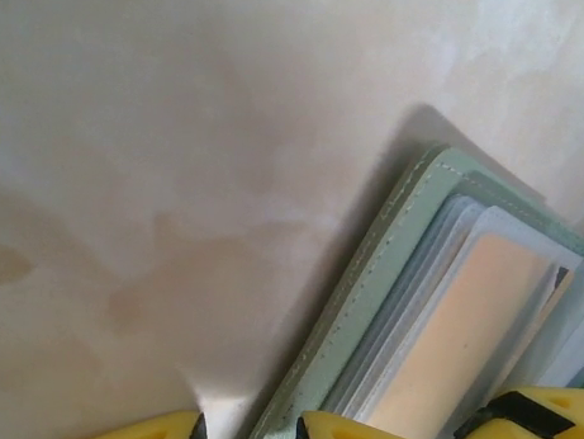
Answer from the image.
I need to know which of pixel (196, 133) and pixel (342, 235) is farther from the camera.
pixel (342, 235)

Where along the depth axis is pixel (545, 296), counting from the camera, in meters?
0.139 m

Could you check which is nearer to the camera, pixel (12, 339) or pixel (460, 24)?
pixel (12, 339)

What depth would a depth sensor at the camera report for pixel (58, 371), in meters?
0.067 m

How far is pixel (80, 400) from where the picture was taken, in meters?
0.071 m

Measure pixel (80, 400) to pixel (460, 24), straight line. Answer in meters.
0.083 m

